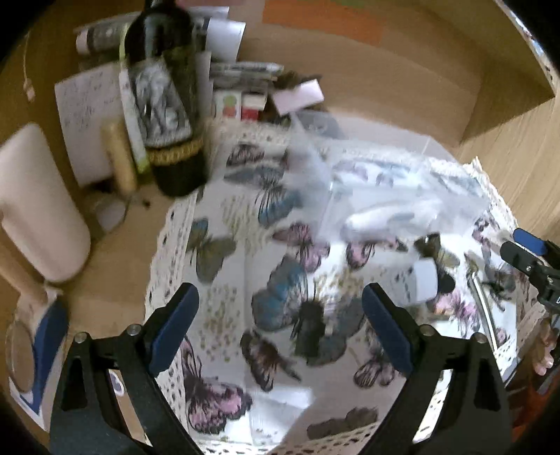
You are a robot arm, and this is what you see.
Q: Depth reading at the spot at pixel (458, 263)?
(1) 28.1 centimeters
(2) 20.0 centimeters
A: 2
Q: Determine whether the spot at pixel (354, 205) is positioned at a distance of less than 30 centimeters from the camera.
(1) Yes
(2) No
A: 1
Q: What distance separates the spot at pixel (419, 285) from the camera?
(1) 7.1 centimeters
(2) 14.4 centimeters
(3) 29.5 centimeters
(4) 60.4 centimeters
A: 2
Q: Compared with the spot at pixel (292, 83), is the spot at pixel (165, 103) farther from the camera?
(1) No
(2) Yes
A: 1
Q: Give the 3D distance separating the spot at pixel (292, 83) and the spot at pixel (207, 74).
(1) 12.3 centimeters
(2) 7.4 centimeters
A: 1
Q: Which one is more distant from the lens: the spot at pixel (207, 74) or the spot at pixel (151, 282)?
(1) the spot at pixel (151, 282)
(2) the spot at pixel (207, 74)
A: 2
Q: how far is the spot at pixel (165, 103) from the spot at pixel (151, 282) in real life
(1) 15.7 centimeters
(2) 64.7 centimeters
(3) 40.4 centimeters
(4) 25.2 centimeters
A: 1
